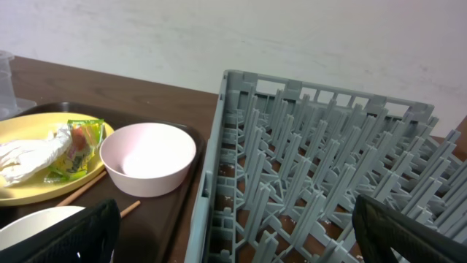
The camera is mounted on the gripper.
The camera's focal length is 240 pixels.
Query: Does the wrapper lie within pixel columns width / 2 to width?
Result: No
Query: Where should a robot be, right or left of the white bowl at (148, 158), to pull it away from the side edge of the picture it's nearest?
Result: Right
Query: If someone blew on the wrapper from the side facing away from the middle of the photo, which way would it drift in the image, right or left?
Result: Right
